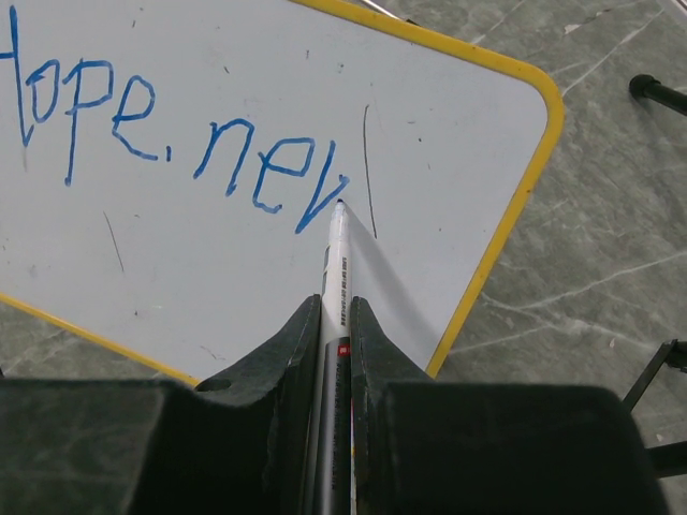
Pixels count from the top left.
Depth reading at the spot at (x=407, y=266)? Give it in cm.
18.7
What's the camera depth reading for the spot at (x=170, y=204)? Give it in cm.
20.8
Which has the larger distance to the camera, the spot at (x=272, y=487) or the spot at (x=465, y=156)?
spot at (x=465, y=156)
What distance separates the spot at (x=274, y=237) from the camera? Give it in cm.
19.9
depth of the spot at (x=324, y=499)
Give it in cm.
8.7
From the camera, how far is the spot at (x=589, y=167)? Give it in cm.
38.1
